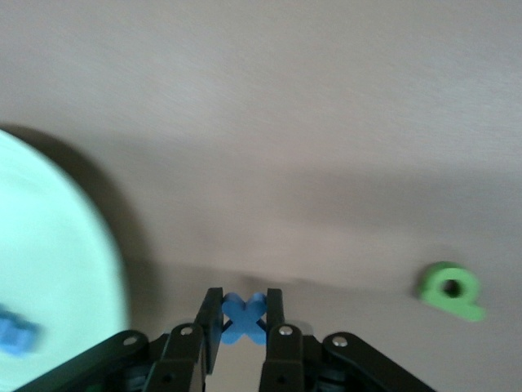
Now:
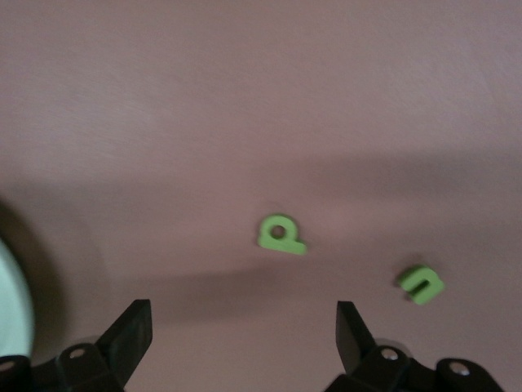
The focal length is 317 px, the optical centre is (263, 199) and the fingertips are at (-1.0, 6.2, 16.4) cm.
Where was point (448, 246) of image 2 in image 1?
out of view
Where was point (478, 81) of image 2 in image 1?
out of view
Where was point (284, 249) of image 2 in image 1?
[451, 310]
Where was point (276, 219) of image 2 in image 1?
[455, 273]
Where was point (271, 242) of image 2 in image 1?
[436, 299]
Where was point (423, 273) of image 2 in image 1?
out of view
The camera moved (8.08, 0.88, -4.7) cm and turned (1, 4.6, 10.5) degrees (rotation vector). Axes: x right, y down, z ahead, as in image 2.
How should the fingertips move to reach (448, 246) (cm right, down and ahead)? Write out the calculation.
Same point in image 1: out of view, so can't triangulate
Depth: about 22.3 cm
Right of the camera = (x - centre x) * depth / focal length = (448 - 263) * 22.3 / 317 = 13.0 cm
Down from the camera = (y - centre y) * depth / focal length = (246 - 199) * 22.3 / 317 = 3.3 cm
From the fingertips = (right, down, depth) - fingertips = (13.0, 3.3, 22.3) - (-1.0, 6.2, 16.4) = (14.0, -2.9, 5.9) cm
If I closed now, would that point be between the fingertips? no
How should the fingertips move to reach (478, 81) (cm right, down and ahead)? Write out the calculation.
Same point in image 1: out of view, so can't triangulate
Depth: about 20.3 cm
Right of the camera: about 13.9 cm
Down from the camera: about -7.7 cm
From the fingertips = (right, down, depth) - fingertips = (13.9, -7.7, 20.3) - (-1.0, 6.2, 16.4) = (14.9, -13.9, 3.9) cm
If I closed now, would that point be between the fingertips? no
